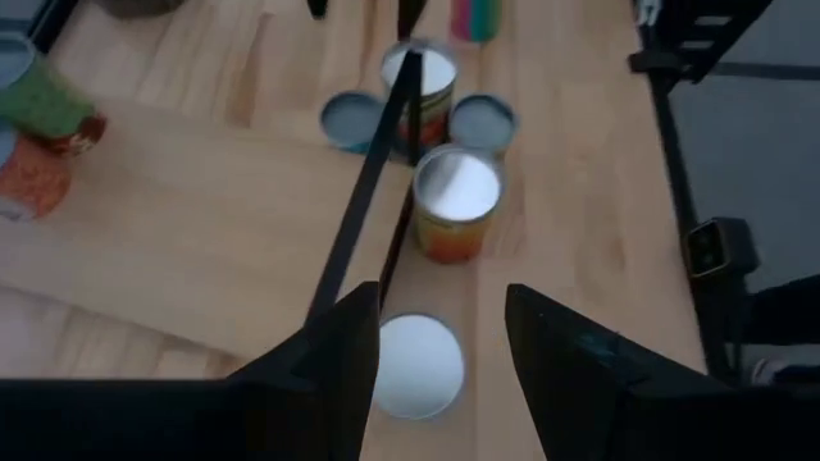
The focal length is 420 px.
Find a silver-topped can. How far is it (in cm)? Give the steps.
Location: (459, 178)
Edges: (415, 204), (497, 204)
Span in the image = 497 - 415 = 82 px
Physical span ≈ 6.1 cm
Distance from the camera = focal length × physical span / span in the image = 420 × 6.1 / 82 = 31.2 cm
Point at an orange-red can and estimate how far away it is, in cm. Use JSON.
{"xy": [35, 177], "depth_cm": 34.5}
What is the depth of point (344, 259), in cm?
21.4
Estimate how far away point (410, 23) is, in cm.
28.3
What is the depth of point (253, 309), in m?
0.33
